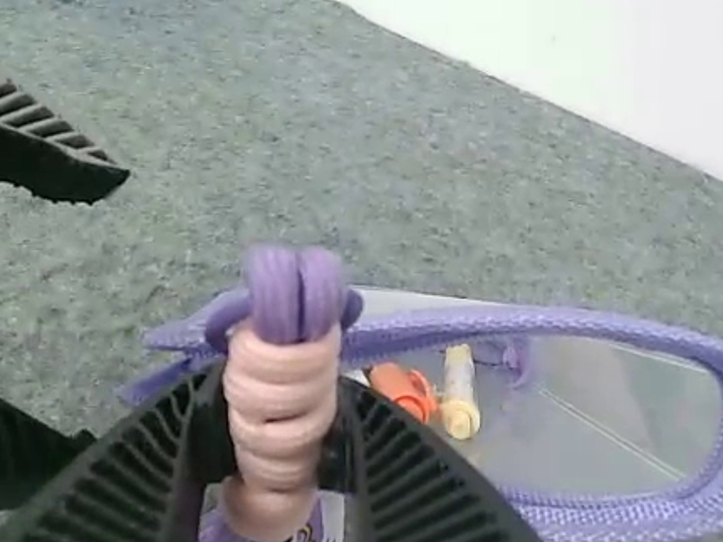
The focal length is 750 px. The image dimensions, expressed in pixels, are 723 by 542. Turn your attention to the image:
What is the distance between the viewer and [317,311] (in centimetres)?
9.8

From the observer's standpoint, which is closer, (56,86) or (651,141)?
(56,86)

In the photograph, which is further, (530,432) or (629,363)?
(629,363)

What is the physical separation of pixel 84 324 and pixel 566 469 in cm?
20.9

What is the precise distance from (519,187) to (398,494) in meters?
0.36

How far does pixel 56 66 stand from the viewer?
17.82 inches

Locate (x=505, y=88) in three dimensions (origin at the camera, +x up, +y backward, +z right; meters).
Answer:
(0.126, -0.519, 0.099)

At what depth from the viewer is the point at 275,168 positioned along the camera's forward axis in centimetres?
41.7

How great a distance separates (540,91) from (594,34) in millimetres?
52

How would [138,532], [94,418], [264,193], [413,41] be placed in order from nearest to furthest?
[138,532]
[94,418]
[264,193]
[413,41]

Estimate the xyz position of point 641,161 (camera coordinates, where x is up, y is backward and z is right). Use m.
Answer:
(0.069, -0.480, 0.175)

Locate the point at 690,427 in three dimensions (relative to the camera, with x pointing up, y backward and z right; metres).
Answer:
(-0.068, -0.340, 0.143)

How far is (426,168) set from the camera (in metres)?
0.44

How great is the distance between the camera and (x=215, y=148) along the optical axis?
16.56 inches

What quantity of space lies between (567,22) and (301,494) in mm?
444

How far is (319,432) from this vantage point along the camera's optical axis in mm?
104

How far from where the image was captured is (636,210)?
0.44 metres

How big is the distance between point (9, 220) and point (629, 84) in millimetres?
375

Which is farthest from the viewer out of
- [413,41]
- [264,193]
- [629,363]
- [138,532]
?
[413,41]

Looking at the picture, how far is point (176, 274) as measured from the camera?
13.81 inches

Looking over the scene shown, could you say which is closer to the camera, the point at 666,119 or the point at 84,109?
the point at 84,109

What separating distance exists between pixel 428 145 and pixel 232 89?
0.13m

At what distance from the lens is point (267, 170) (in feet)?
1.36
